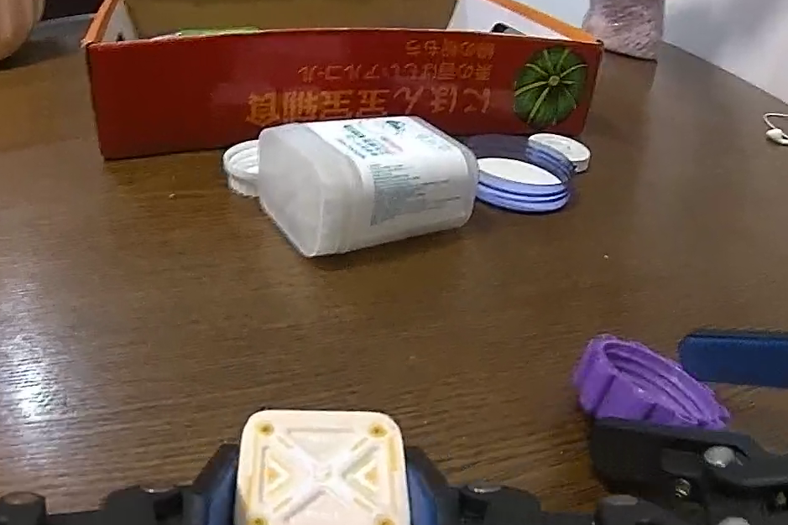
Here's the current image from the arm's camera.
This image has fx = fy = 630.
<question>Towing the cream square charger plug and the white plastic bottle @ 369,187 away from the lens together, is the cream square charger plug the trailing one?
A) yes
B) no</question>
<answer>A</answer>
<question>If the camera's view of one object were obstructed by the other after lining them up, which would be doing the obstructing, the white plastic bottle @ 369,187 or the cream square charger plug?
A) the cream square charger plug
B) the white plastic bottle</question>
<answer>A</answer>
